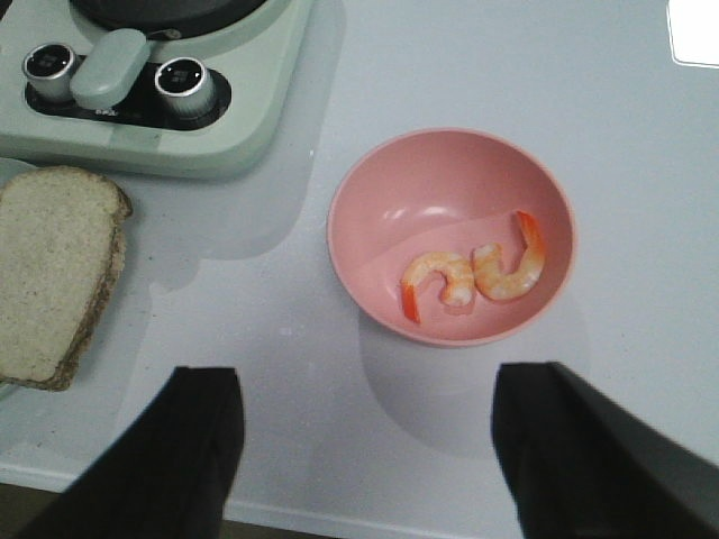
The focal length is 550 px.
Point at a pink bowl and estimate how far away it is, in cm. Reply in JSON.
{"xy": [435, 190], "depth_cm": 36.1}
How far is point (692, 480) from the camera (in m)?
0.07
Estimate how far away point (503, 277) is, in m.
0.33
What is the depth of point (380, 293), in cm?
34.1
